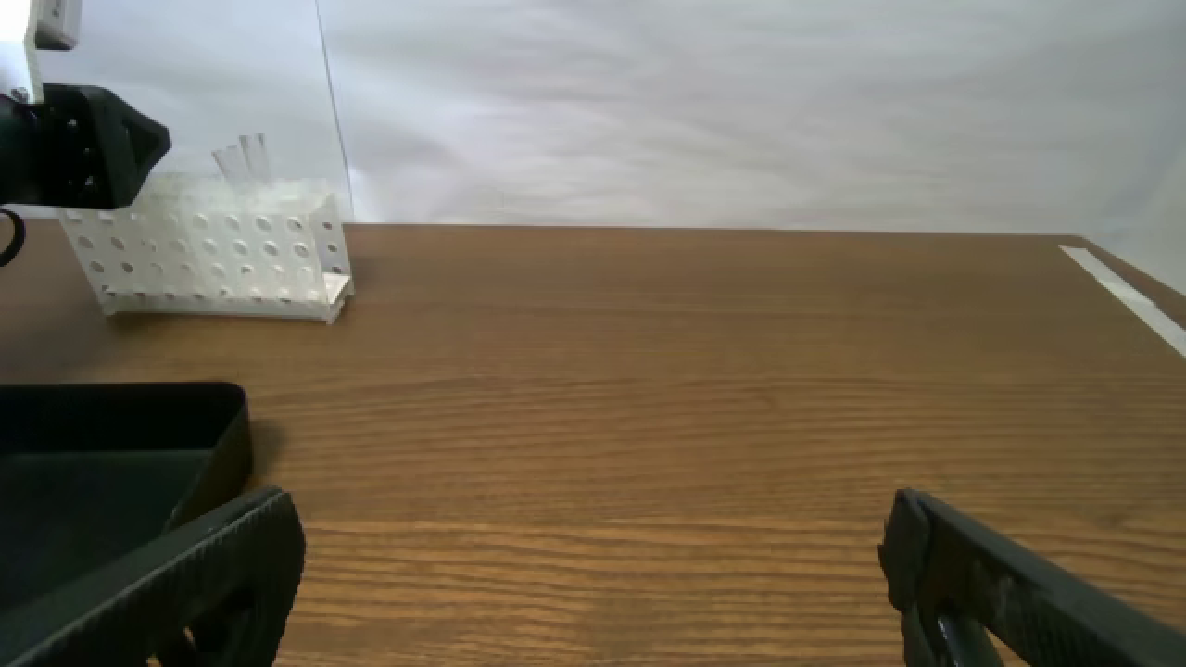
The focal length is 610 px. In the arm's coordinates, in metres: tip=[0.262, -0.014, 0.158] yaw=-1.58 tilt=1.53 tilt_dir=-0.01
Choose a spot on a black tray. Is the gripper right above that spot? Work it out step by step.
Black tray: pixel (112, 454)
Where the gripper would land: below the image
Offset right in the image: about -0.267 m
Offset up in the image: about 0.182 m
Image right, in the arm's axes = (cos(yaw), sin(yaw)) = (cos(-1.58), sin(-1.58)) = (-0.009, -1.000)
Image up, in the arm's axes = (-sin(yaw), cos(yaw)) = (1.000, -0.009)
Move = offset right * image right + offset up * image up = -0.267 * (-0.009, -1.000) + 0.182 * (1.000, -0.009) = (0.184, 0.265) m
New position = tip + move = (0.262, -0.014) + (0.184, 0.265) = (0.446, 0.251) m
Length of the move = sqrt(0.184^2 + 0.265^2) = 0.323 m
Lined up (within 0.02 m)? 0.323 >= 0.02, so no
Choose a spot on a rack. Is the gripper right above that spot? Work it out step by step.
Rack: pixel (212, 251)
Where the gripper would land: below the image
Offset right in the image: about -0.277 m
Offset up in the image: about 0.331 m
Image right, in the arm's axes = (cos(yaw), sin(yaw)) = (cos(-1.58), sin(-1.58)) = (-0.009, -1.000)
Image up, in the arm's axes = (-sin(yaw), cos(yaw)) = (1.000, -0.009)
Move = offset right * image right + offset up * image up = -0.277 * (-0.009, -1.000) + 0.331 * (1.000, -0.009) = (0.333, 0.274) m
New position = tip + move = (0.262, -0.014) + (0.333, 0.274) = (0.595, 0.260) m
Length of the move = sqrt(0.333^2 + 0.274^2) = 0.431 m
Lined up (within 0.02 m)? 0.431 >= 0.02, so no
